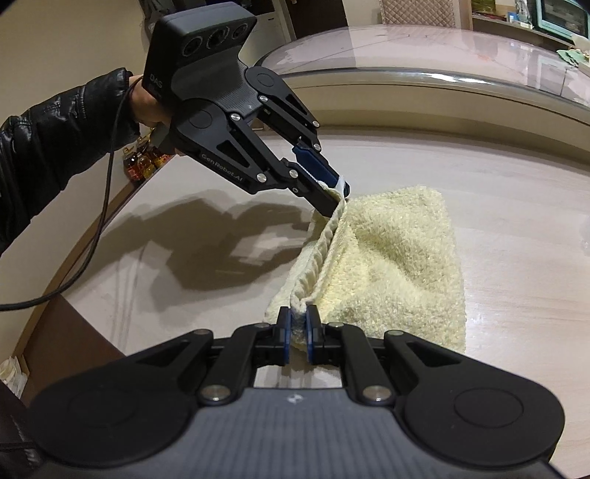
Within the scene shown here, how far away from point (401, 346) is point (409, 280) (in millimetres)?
102

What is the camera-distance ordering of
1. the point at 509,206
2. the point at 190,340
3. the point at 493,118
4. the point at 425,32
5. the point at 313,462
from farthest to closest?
the point at 425,32
the point at 493,118
the point at 509,206
the point at 190,340
the point at 313,462

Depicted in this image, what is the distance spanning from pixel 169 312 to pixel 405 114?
394mm

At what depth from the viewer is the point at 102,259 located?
1.100 ft

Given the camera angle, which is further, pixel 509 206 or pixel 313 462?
pixel 509 206

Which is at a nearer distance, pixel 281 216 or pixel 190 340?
pixel 190 340

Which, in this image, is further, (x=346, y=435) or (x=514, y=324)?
(x=514, y=324)

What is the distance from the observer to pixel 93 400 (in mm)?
44

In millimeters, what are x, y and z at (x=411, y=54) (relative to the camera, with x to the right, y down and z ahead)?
(197, -339, 354)

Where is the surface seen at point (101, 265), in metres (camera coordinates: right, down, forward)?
(-0.284, 0.020, 0.326)

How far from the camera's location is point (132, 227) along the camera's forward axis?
0.361 m

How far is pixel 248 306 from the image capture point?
23.3 centimetres

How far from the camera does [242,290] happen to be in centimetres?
24.4

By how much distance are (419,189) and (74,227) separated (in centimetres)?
210.2

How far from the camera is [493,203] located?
0.771 ft

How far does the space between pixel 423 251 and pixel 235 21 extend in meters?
0.207

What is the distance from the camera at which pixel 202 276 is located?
0.267 m

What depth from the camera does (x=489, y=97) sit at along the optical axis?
0.255 m

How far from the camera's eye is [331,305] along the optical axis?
0.177m

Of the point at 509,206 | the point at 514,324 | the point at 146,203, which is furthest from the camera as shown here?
the point at 146,203

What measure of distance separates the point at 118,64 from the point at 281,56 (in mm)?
1864

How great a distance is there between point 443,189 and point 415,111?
0.479ft

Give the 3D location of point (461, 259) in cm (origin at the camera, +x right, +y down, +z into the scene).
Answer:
(14.3, 0.7, 20.9)
